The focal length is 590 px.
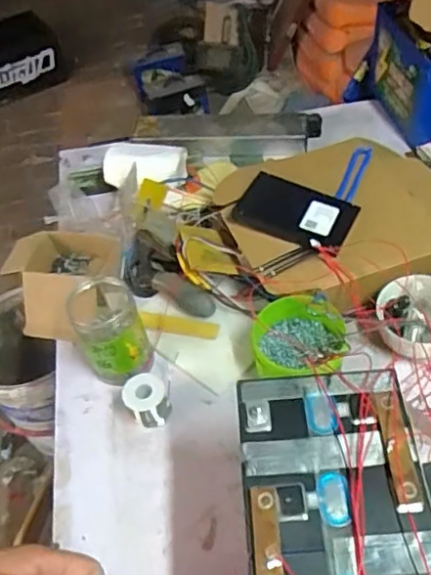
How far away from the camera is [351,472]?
480mm

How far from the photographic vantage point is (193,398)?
0.79 m

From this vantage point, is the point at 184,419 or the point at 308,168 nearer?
the point at 184,419

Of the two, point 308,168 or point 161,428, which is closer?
point 161,428

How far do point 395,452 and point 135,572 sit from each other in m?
0.34

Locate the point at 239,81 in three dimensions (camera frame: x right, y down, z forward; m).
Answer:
(0.099, -0.804, 2.417)

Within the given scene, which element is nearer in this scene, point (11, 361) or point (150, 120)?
point (150, 120)

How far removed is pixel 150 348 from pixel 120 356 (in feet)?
0.20

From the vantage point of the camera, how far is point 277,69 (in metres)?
2.51

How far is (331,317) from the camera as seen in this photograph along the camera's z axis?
734mm

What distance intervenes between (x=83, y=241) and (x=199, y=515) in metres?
0.47

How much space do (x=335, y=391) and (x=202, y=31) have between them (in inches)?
100.61

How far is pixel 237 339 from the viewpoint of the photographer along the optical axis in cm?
82.8

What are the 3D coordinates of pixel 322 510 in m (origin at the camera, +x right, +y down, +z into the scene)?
(0.085, 0.179, 0.461)

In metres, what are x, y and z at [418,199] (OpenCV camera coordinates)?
(0.309, -0.133, 0.906)

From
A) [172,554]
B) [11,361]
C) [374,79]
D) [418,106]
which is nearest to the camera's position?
[172,554]

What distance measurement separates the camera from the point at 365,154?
95.7 centimetres

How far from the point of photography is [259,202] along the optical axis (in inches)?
34.67

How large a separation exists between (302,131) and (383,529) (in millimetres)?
781

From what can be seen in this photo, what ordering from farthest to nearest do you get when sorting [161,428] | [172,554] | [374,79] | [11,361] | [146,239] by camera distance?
1. [11,361]
2. [374,79]
3. [146,239]
4. [161,428]
5. [172,554]

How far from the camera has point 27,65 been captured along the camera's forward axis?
8.580ft

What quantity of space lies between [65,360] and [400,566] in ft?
1.87

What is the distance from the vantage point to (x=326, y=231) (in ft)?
2.73
